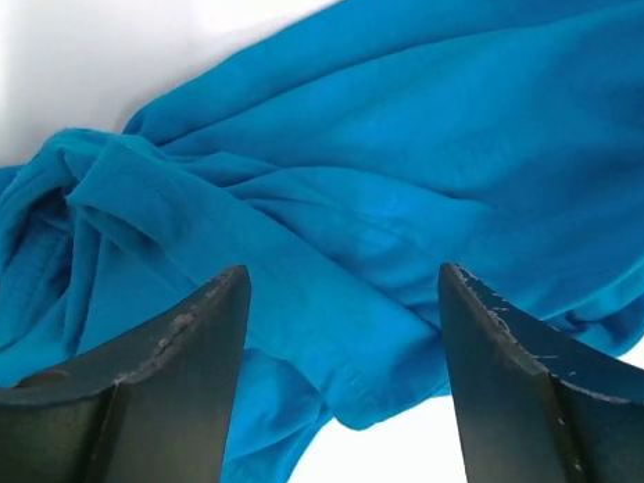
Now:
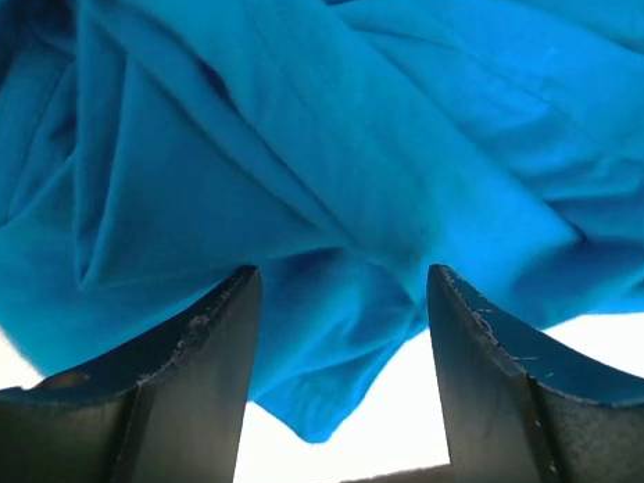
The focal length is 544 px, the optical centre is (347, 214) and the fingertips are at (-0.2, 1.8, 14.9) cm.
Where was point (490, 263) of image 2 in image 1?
[369, 354]
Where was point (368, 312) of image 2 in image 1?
[285, 402]
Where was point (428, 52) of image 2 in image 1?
[303, 208]
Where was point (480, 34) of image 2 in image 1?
[347, 193]
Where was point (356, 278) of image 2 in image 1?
[270, 373]
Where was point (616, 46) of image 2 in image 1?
[441, 195]
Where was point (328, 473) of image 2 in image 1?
out of view
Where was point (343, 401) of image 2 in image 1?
[271, 481]
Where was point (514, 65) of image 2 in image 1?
[368, 212]
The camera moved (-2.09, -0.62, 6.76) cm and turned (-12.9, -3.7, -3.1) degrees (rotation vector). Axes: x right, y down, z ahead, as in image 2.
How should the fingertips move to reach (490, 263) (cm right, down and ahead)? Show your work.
In image 1: (369, 354)
Lens distortion: small
With the camera's turn undone = (369, 354) rotated by (12.9, 3.7, 3.1) degrees = (399, 231)
Parallax in x = 399 − 490 = -91 px
Pixels from centre = 399 − 347 = 52 px
Depth = (focal length × move right − pixels from centre × move ahead) / parallax = (544 × (-2.09) − 52 × 6.76) / (-91) = (-1136.96 − 351.52) / (-91) = -1488.48 / (-91) = 16.4 cm
Right of the camera = (x − centre x) × depth / focal length = (490 − 347) × 16.4 / 544 = 4.3 cm
Down from the camera = (y − centre y) × depth / focal length = (263 − 214) × 16.4 / 544 = 1.5 cm
From the fingertips = (right, down, depth) − fingertips = (4.3, 1.5, 16.4) − (-0.2, 1.8, 14.9) = (4.5, -0.3, 1.5) cm
Would the fingertips close on that exact spot? maybe
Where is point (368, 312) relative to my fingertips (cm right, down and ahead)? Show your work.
In image 1: (285, 402)
Lens distortion: small
With the camera's turn undone = (285, 402) rotated by (12.9, 3.7, 3.1) degrees = (316, 270)
Parallax in x = 316 − 368 = -52 px
Pixels from centre = 316 − 347 = -31 px
Depth = (focal length × move right − pixels from centre × move ahead) / parallax = (544 × (-2.09) − (-31) × 6.76) / (-52) = (-1136.96 − (-209.56)) / (-52) = -927.4 / (-52) = 17.8 cm
Right of the camera = (x − centre x) × depth / focal length = (368 − 347) × 17.8 / 544 = 0.7 cm
Down from the camera = (y − centre y) × depth / focal length = (312 − 214) × 17.8 / 544 = 3.2 cm
From the fingertips = (right, down, depth) − fingertips = (0.7, 3.2, 17.8) − (-0.2, 1.8, 14.9) = (0.9, 1.4, 2.9) cm
Would the fingertips close on that exact spot? no
